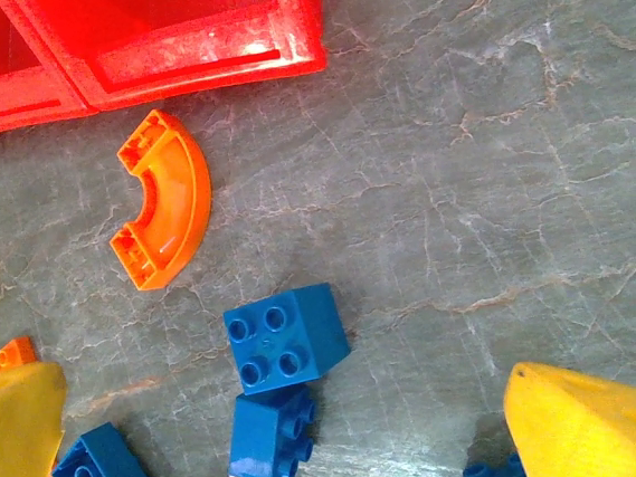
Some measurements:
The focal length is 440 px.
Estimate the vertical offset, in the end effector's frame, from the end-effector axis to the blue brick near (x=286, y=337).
Down: 3.3 centimeters
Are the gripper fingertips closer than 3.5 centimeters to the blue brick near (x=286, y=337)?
Nope
